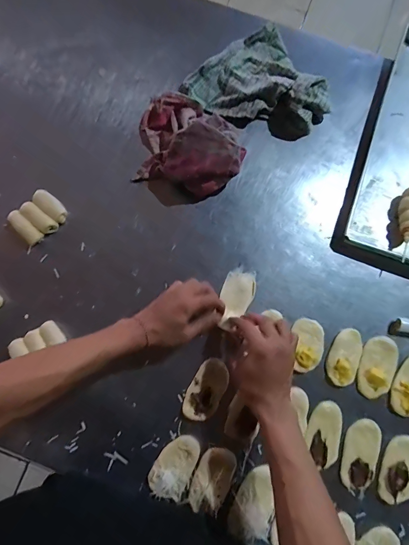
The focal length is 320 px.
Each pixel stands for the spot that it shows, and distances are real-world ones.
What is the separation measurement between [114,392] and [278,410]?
0.861ft

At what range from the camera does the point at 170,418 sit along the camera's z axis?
0.506 metres

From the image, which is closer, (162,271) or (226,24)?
(162,271)

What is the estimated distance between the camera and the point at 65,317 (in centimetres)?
54.3

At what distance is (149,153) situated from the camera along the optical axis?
58.8cm

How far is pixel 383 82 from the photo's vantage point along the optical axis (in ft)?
1.979

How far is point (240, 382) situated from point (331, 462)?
208 millimetres

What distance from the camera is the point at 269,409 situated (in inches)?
15.95

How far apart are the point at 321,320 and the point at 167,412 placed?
0.291m

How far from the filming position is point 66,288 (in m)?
0.555

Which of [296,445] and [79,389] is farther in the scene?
[79,389]

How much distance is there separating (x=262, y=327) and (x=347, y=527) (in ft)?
1.063

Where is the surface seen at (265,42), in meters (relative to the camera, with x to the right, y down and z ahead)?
(0.115, -0.437, 0.611)

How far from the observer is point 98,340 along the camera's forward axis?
16.69 inches

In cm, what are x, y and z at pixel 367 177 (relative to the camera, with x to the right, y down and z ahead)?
(29.0, -16.9, 56.9)

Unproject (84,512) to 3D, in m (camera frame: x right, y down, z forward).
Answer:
(-0.170, 0.341, 0.457)

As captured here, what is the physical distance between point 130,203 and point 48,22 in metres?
0.418

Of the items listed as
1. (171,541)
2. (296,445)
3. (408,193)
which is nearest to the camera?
(296,445)

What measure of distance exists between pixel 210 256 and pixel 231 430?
0.278 m

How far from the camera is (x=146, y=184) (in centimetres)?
59.0

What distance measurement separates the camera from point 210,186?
0.535 meters

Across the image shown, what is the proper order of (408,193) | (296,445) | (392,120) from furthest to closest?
1. (392,120)
2. (408,193)
3. (296,445)

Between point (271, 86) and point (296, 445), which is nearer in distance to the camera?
point (296, 445)
